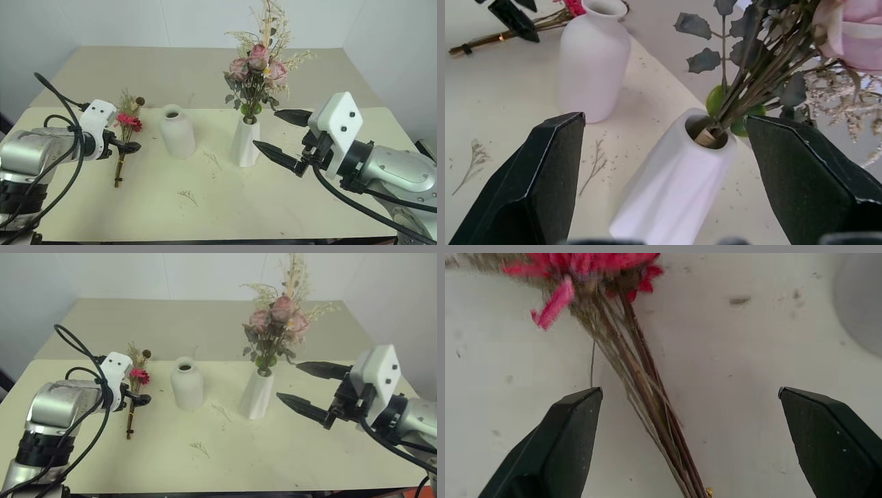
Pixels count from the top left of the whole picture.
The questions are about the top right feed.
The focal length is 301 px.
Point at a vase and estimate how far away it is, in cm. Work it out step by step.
Location: (673, 187)
Opposite edges: (639, 167), (712, 203)
Apparent size = √((712 − 639)² + (203 − 167)²) = 81 px
True size ≈ 6.0 cm
Distance from the camera = focal length × true size ÷ apparent size = 301 × 6.0 ÷ 81 = 22.3 cm
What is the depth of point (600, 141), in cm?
35.1
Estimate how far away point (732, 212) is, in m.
0.328
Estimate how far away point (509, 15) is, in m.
0.378
